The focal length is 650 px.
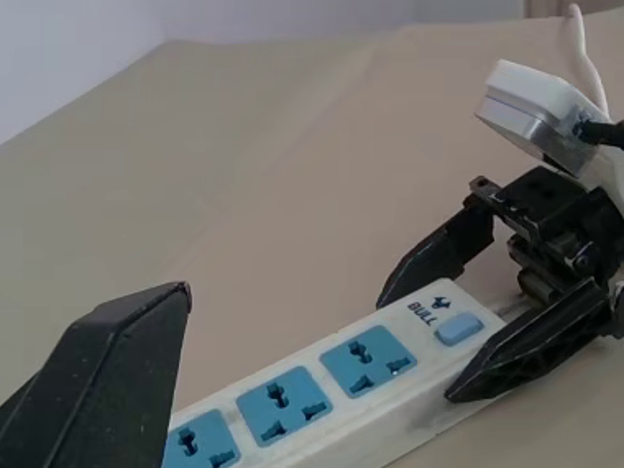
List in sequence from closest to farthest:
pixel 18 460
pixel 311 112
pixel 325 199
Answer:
pixel 18 460 < pixel 325 199 < pixel 311 112

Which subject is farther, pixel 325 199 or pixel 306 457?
pixel 325 199

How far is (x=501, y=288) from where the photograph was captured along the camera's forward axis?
1.132 feet

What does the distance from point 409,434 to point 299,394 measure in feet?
0.162

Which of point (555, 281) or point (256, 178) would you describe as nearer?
point (555, 281)

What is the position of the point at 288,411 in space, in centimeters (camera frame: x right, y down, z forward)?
(-1.0, 7.3, 26.5)

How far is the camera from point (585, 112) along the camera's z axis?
269mm

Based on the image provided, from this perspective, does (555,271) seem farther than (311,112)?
No

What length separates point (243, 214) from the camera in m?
0.488

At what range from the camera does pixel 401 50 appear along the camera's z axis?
0.735 metres

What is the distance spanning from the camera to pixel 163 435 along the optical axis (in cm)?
9.1

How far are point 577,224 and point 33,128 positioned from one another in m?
0.689

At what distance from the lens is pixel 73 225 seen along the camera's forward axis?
1.768 feet

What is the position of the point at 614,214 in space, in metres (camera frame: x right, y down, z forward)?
(0.134, -0.009, 0.279)

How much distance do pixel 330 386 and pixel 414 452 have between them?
4.7 centimetres

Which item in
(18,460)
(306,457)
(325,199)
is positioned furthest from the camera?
(325,199)

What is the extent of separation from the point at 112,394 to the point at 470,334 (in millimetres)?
227

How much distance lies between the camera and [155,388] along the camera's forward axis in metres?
0.088

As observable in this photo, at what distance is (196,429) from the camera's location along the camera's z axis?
265 millimetres

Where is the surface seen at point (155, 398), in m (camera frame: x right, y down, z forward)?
(-0.021, 0.022, 0.088)

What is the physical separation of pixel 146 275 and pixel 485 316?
0.817 ft

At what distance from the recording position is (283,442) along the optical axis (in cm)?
25.3
